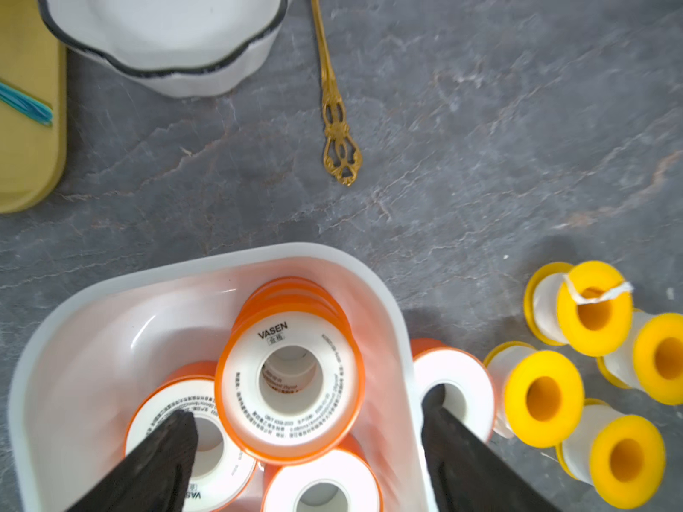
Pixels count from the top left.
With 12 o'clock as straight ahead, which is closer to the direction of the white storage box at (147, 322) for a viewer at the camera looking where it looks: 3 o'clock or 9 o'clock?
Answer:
9 o'clock
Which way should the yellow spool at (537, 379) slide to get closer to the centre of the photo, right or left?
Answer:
left
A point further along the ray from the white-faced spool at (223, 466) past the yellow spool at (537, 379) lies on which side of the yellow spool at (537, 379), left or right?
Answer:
right
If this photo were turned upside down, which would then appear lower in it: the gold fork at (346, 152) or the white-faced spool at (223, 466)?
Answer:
the gold fork
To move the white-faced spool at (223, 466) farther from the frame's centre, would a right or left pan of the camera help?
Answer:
right
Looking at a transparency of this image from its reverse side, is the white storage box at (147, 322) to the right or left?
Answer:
right
